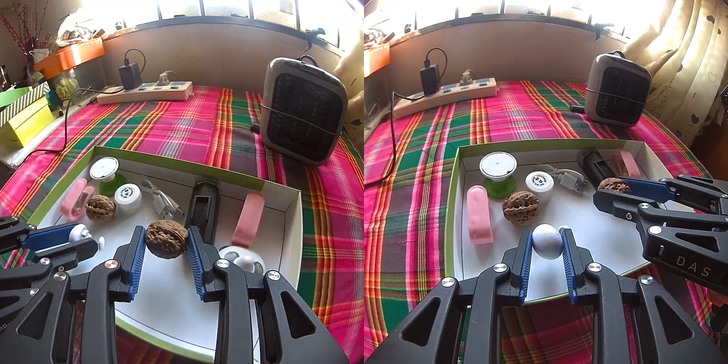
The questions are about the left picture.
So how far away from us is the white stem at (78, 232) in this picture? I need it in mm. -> About 116 mm
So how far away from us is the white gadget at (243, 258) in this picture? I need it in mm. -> About 108 mm
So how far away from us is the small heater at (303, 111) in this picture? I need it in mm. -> About 158 mm
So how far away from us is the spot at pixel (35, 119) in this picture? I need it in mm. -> About 346 mm
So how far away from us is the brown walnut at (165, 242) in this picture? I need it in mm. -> About 102 mm
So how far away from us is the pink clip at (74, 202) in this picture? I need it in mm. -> About 154 mm
